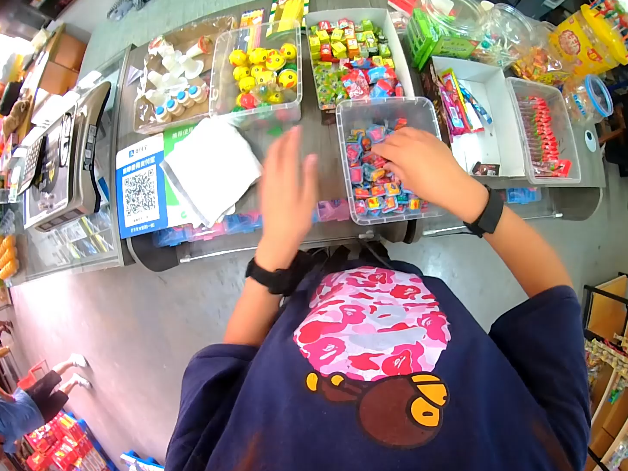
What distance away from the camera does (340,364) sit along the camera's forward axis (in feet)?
0.681

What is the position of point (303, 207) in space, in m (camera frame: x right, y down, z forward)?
(-0.013, -0.035, 0.326)

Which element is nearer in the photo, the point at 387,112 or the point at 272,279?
the point at 272,279

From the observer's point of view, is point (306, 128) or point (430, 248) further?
point (430, 248)

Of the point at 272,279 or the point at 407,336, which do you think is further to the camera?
the point at 272,279

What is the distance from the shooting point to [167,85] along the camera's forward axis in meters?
0.423

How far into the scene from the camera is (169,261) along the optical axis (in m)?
0.677

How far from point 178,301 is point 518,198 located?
66.84 inches

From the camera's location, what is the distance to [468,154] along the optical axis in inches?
16.20

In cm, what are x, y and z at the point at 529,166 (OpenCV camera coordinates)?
(35.3, -12.4, 32.4)

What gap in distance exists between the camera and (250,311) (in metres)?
0.331

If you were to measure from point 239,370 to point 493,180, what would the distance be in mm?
517

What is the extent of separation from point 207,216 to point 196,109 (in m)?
0.217

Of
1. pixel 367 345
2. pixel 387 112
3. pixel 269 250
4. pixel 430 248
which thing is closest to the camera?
pixel 367 345

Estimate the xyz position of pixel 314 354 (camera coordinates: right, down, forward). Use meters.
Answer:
(0.000, 0.104, 0.218)

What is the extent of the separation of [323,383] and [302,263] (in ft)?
0.693

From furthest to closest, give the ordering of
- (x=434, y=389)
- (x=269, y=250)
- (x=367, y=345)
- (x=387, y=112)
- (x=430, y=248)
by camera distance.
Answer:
(x=430, y=248) > (x=387, y=112) > (x=269, y=250) > (x=367, y=345) > (x=434, y=389)

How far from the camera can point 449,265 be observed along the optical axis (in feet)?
4.214

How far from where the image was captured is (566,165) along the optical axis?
334 millimetres

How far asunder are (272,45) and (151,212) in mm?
402

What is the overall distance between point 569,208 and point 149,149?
3.541ft

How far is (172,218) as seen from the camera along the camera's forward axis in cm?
47.0

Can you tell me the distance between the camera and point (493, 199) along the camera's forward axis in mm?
263
